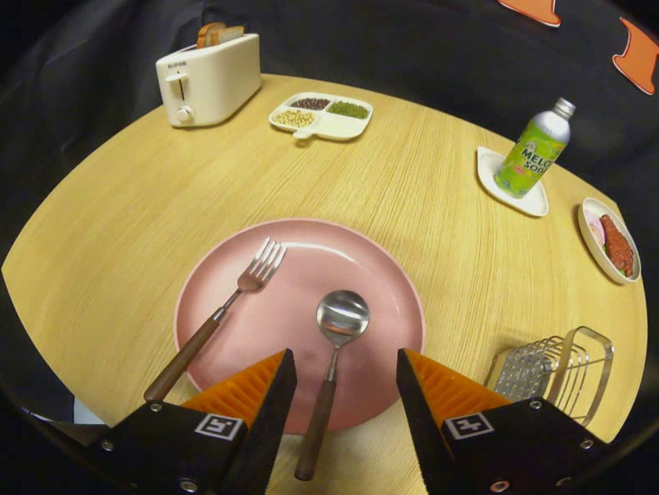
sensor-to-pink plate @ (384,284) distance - 9.8 in
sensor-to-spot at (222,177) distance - 13.3 in
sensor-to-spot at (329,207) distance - 12.5 in
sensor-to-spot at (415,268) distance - 10.8 in
